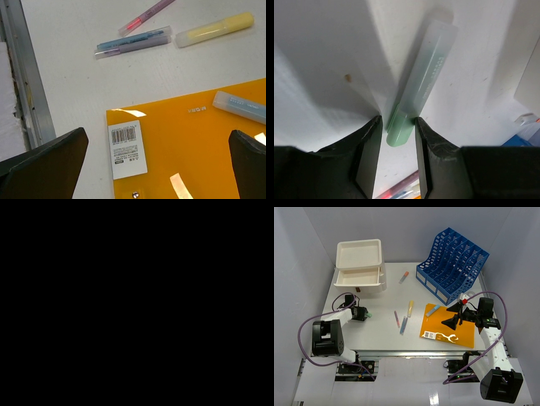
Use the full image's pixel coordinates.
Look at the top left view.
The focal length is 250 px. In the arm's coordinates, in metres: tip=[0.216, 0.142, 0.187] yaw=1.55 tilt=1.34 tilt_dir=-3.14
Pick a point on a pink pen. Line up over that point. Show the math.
Pink pen: at (149, 13)
Where the gripper would land: (175, 182)
Error right in the picture ~ -0.043 m
Error up in the picture ~ 0.268 m
Picture right, in the arm's axes = (cos(yaw), sin(yaw)) = (cos(1.55), sin(1.55)) = (0.021, 1.000)
Picture up, in the arm's axes = (-sin(yaw), cos(yaw)) = (-1.000, 0.021)
Move = error right * picture right + error up * picture up = -0.043 * (0.021, 1.000) + 0.268 * (-1.000, 0.021) = (-0.269, -0.037) m
Goal = tip + move = (0.216, 0.142) + (-0.269, -0.037) = (-0.053, 0.105) m
Distance to move = sqrt((-0.269)**2 + (-0.037)**2) = 0.272 m
Lined up before moving (within 0.02 m)? 0.272 >= 0.02, so no
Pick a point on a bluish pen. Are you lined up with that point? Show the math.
Bluish pen: at (123, 41)
Where the gripper would land: (175, 182)
Error right in the picture ~ -0.080 m
Error up in the picture ~ 0.211 m
Picture right, in the arm's axes = (cos(yaw), sin(yaw)) = (cos(1.55), sin(1.55)) = (0.021, 1.000)
Picture up, in the arm's axes = (-sin(yaw), cos(yaw)) = (-1.000, 0.021)
Move = error right * picture right + error up * picture up = -0.080 * (0.021, 1.000) + 0.211 * (-1.000, 0.021) = (-0.213, -0.076) m
Goal = tip + move = (0.216, 0.142) + (-0.213, -0.076) = (0.003, 0.066) m
Distance to move = sqrt((-0.213)**2 + (-0.076)**2) = 0.226 m
Lined up (within 0.02 m)? 0.226 >= 0.02, so no
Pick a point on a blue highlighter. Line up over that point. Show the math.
Blue highlighter: at (261, 114)
Where the gripper would land: (175, 182)
Error right in the picture ~ 0.107 m
Error up in the picture ~ 0.078 m
Picture right, in the arm's axes = (cos(yaw), sin(yaw)) = (cos(1.55), sin(1.55)) = (0.021, 1.000)
Picture up, in the arm's axes = (-sin(yaw), cos(yaw)) = (-1.000, 0.021)
Move = error right * picture right + error up * picture up = 0.107 * (0.021, 1.000) + 0.078 * (-1.000, 0.021) = (-0.076, 0.109) m
Goal = tip + move = (0.216, 0.142) + (-0.076, 0.109) = (0.140, 0.251) m
Distance to move = sqrt((-0.076)**2 + 0.109**2) = 0.133 m
Lined up before moving (within 0.02 m)? 0.133 >= 0.02, so no
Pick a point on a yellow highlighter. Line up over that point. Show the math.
Yellow highlighter: at (216, 29)
Where the gripper would land: (175, 182)
Error right in the picture ~ 0.062 m
Error up in the picture ~ 0.220 m
Picture right, in the arm's axes = (cos(yaw), sin(yaw)) = (cos(1.55), sin(1.55)) = (0.021, 1.000)
Picture up, in the arm's axes = (-sin(yaw), cos(yaw)) = (-1.000, 0.021)
Move = error right * picture right + error up * picture up = 0.062 * (0.021, 1.000) + 0.220 * (-1.000, 0.021) = (-0.219, 0.067) m
Goal = tip + move = (0.216, 0.142) + (-0.219, 0.067) = (-0.003, 0.209) m
Distance to move = sqrt((-0.219)**2 + 0.067**2) = 0.229 m
Lined up before moving (within 0.02 m)? 0.229 >= 0.02, so no
